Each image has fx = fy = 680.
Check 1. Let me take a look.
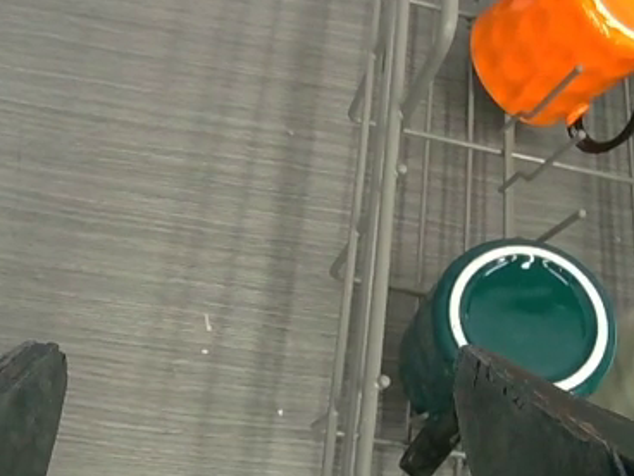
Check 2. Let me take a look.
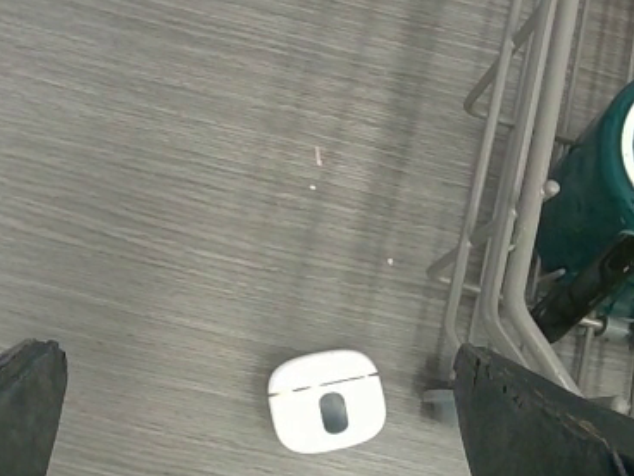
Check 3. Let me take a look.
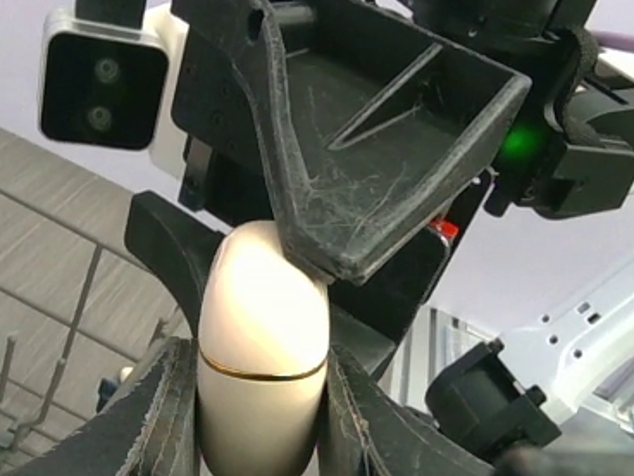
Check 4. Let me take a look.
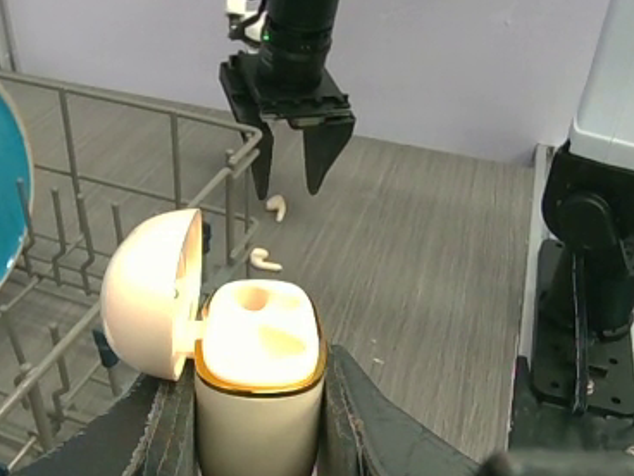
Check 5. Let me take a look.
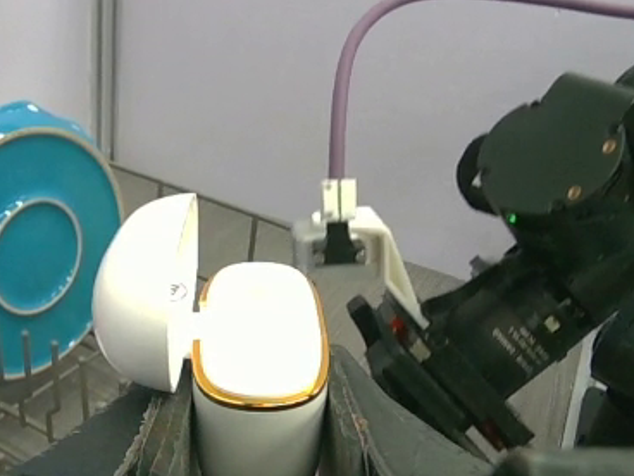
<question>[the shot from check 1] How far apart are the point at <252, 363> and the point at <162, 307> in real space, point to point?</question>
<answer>2.4 in</answer>
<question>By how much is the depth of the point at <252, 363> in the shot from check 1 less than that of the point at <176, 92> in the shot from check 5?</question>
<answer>22.5 in</answer>
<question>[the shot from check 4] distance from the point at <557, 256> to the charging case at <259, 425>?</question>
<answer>21.2 in</answer>
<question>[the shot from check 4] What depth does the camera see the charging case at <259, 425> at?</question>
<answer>4.2 in</answer>
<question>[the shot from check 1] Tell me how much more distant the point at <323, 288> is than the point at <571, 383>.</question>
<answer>5.1 in</answer>
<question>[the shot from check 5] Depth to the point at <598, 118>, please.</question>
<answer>10.7 in</answer>
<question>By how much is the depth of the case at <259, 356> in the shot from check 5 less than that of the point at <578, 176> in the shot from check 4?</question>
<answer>13.7 in</answer>
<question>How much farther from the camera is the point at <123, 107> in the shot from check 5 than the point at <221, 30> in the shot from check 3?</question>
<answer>32.6 in</answer>
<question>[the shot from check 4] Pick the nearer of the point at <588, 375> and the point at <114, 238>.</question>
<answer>The point at <588, 375></answer>
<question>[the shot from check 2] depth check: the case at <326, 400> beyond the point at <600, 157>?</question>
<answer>Yes</answer>
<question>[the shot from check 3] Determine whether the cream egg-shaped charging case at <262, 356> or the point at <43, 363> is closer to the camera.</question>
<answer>The cream egg-shaped charging case at <262, 356></answer>
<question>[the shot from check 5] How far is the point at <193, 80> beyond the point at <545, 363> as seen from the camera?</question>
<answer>24.2 in</answer>
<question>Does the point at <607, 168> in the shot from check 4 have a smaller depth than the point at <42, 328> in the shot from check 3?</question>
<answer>Yes</answer>
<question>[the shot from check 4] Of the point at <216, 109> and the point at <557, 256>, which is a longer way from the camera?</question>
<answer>The point at <216, 109></answer>
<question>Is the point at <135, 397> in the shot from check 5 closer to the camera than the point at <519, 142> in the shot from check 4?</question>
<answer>Yes</answer>
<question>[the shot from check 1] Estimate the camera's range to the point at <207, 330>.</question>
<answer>15.3 in</answer>
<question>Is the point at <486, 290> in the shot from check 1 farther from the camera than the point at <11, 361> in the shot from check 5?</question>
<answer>No</answer>
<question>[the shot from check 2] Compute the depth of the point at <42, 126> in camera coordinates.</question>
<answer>13.4 in</answer>
